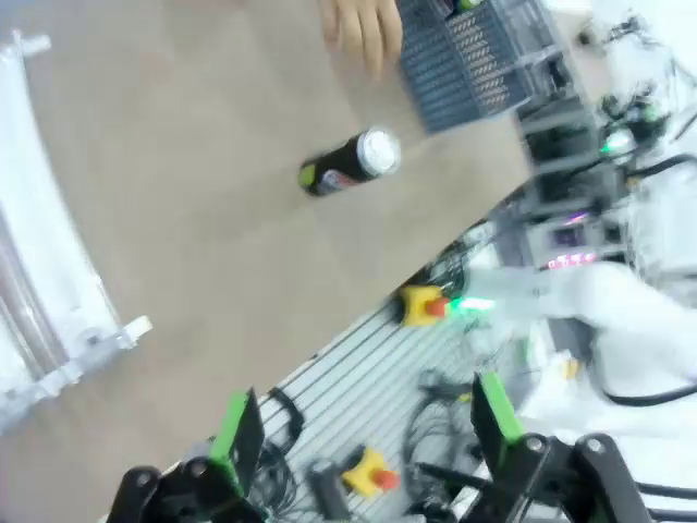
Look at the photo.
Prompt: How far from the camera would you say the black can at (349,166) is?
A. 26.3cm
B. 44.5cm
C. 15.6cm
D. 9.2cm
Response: B

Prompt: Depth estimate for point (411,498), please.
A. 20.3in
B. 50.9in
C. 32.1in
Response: C

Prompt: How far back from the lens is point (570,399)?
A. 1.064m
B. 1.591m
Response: A

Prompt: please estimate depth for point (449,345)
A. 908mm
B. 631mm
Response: A

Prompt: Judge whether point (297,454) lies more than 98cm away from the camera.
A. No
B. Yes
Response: A

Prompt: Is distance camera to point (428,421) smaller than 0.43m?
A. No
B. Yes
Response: A

